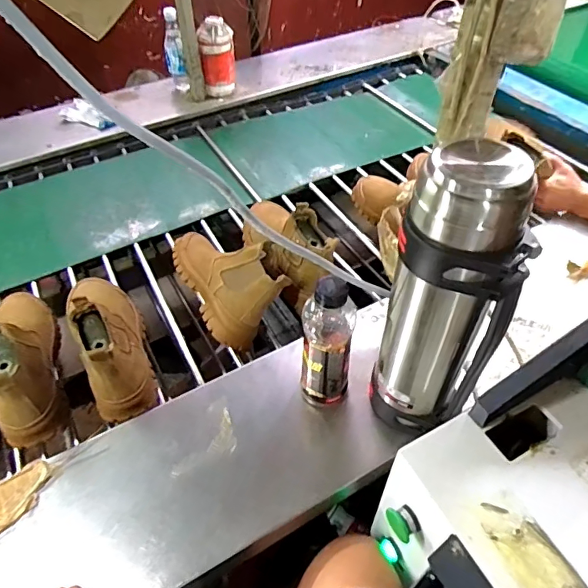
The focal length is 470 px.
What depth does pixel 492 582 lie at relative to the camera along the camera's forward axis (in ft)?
1.38

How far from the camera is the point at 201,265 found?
90.3 cm

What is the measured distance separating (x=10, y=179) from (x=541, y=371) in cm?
112.8

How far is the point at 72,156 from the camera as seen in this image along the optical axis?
1.15 metres

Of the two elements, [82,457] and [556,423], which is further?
[82,457]

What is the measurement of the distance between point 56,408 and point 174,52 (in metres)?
1.01

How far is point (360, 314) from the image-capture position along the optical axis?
2.683 ft

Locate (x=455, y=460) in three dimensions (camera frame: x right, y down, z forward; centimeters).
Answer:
(17.1, 17.6, 49.6)

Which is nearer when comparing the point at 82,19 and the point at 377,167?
the point at 82,19

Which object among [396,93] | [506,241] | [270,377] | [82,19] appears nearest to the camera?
[82,19]

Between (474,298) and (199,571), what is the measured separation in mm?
445

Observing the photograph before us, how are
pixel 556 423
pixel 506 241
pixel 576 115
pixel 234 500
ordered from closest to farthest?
pixel 506 241, pixel 556 423, pixel 234 500, pixel 576 115

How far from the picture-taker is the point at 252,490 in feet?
2.00

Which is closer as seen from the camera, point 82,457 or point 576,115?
point 82,457

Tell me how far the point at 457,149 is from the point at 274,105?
1063mm

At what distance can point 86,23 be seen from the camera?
288mm

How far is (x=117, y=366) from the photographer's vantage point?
0.65m

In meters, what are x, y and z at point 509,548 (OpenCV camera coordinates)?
(0.200, 0.236, 0.437)

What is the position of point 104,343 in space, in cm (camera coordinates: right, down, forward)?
(-26.1, 6.9, 65.0)

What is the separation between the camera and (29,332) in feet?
2.29

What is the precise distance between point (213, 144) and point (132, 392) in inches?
31.47

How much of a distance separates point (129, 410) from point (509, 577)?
20.69 inches

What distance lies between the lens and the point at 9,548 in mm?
573
